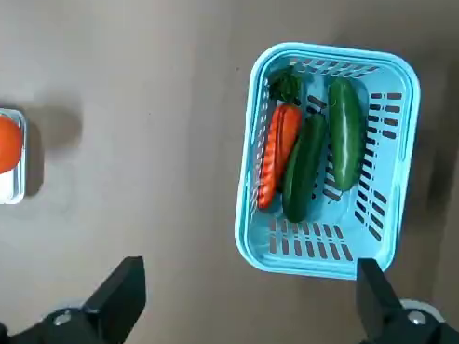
Q1. In the eye-in-hand camera, how far vertically is the carrot at [285, 124] from the gripper's approach line?
A1. 0.026 m up

Q2. Please estimate the fingertips' distance from the basket at [351, 226].
A2. approximately 0.426 m

Q3. Distance from the jaw tips to the carrot at [285, 124] along the approach axis?
A3. approximately 0.379 m

Q4. How far must I translate sideways so my jaws align with the carrot at [285, 124]?
A4. 0.025 m to the right

